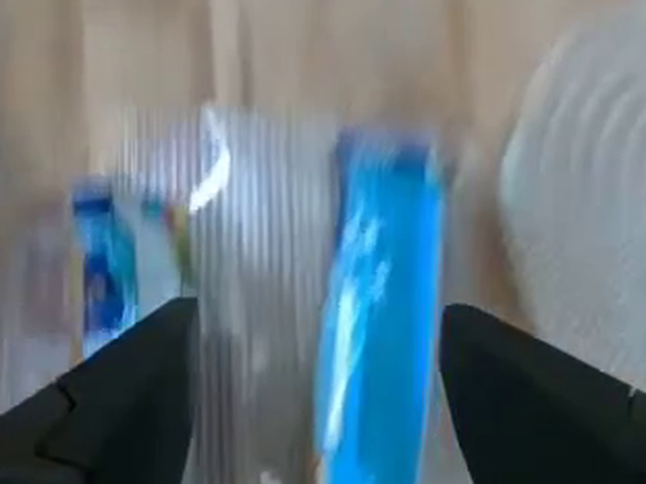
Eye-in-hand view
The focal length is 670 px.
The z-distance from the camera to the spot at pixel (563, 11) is 11 inches.
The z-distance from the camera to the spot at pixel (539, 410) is 3 inches.
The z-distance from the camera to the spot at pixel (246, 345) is 9 inches.
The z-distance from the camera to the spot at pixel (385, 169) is 9 inches.
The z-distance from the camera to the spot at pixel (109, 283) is 8 inches.
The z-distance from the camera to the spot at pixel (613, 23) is 11 inches.
